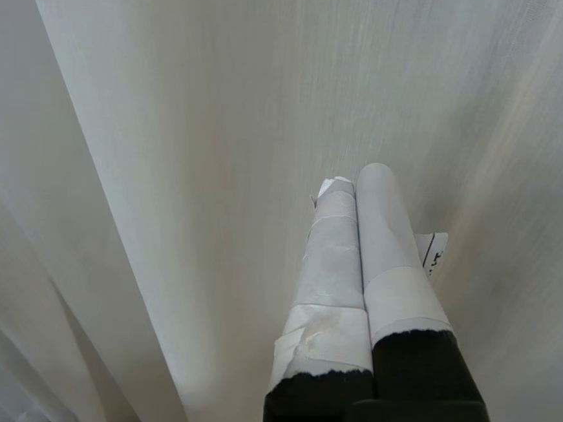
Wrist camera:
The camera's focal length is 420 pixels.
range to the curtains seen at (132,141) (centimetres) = 23.4
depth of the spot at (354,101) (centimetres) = 21.0
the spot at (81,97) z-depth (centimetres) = 22.1
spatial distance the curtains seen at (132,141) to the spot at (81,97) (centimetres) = 3.2
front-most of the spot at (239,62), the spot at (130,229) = spot at (239,62)
